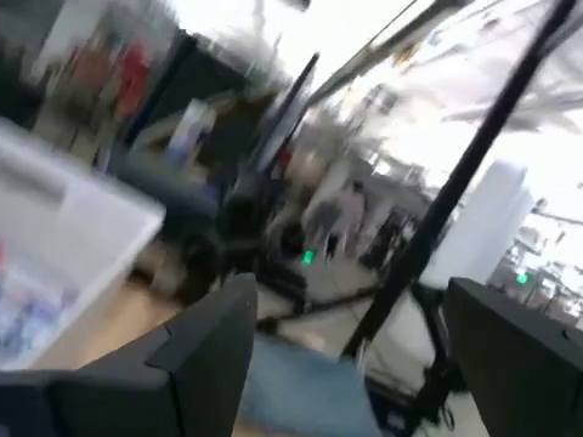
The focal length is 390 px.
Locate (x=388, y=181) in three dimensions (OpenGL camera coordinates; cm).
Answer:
(68.4, 26.1, -274.2)

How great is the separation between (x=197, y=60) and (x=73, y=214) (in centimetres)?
74.6

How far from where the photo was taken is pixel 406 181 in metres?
2.721

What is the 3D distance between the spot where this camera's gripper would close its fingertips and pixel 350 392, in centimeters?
55.3

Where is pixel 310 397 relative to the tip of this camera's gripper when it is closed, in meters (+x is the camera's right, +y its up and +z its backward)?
(0.010, -0.225, -0.426)

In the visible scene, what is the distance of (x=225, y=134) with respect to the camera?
3.581 ft

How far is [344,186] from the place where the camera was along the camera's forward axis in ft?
9.052

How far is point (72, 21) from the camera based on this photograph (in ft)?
8.551

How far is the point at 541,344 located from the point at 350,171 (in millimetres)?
2758

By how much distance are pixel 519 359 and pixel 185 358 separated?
0.060 m

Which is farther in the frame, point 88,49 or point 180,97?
point 88,49

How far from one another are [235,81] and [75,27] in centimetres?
213.5

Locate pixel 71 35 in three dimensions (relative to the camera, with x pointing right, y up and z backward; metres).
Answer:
(-1.418, 1.181, -2.620)

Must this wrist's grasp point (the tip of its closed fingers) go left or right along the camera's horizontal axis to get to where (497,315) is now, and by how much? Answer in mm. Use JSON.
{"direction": "right", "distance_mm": 25}

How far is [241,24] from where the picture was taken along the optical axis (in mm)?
2591

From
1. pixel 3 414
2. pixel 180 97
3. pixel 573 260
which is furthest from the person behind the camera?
pixel 573 260

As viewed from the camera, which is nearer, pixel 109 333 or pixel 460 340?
pixel 460 340

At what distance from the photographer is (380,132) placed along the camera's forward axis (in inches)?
118.51

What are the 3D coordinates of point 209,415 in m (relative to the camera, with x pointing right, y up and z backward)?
(-0.015, -0.036, -0.073)

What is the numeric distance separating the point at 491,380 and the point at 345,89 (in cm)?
308.5

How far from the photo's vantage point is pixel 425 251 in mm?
773

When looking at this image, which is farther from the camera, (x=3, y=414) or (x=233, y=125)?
(x=233, y=125)

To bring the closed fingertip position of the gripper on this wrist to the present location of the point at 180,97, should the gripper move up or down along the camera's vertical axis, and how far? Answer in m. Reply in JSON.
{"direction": "up", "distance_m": 0.348}

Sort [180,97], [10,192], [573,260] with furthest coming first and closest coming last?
[573,260] > [180,97] > [10,192]

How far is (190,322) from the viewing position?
0.251 ft

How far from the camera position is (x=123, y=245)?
481 millimetres

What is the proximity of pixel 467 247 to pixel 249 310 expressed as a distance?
1925 mm
